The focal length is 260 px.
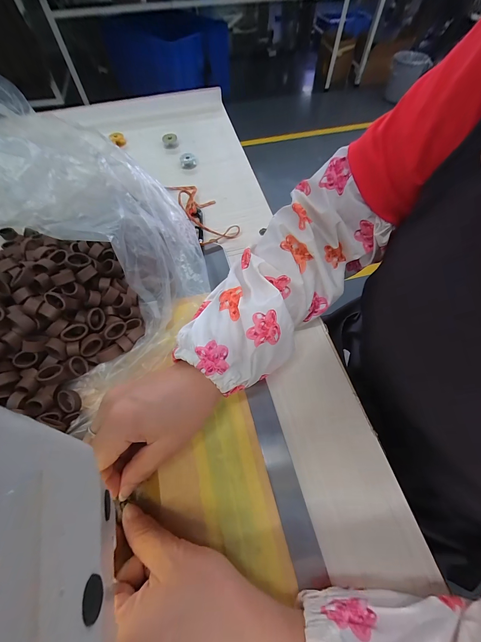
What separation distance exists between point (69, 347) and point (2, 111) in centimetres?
27.4

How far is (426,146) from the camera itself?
16.6 centimetres

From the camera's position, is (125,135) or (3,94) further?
(125,135)

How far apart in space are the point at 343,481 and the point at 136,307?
24.2 centimetres

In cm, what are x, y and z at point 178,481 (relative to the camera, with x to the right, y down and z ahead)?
(-4.9, 12.8, 20.9)

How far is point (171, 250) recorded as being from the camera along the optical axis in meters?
0.28

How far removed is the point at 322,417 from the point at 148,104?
1.893 ft

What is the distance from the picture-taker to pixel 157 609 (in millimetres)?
138

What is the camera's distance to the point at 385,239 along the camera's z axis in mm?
222

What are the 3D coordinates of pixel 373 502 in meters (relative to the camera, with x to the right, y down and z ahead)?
(0.104, 0.141, 0.202)

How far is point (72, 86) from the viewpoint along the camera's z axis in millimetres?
1733

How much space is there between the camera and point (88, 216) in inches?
9.53

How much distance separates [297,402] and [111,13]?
2773mm

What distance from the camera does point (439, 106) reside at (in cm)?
15.8

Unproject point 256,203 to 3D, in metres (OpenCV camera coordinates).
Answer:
(0.023, -0.169, 0.377)

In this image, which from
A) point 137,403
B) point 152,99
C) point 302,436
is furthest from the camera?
point 152,99

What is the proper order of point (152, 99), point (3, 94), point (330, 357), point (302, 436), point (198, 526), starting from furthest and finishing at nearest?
point (152, 99) → point (3, 94) → point (330, 357) → point (302, 436) → point (198, 526)

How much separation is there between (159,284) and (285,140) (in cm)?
237.2

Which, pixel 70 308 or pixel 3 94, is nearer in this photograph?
pixel 70 308

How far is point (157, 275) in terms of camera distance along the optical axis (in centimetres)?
26.5

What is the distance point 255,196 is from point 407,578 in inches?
16.89

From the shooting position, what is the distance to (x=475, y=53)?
5.62 inches

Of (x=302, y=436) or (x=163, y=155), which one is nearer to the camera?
(x=302, y=436)
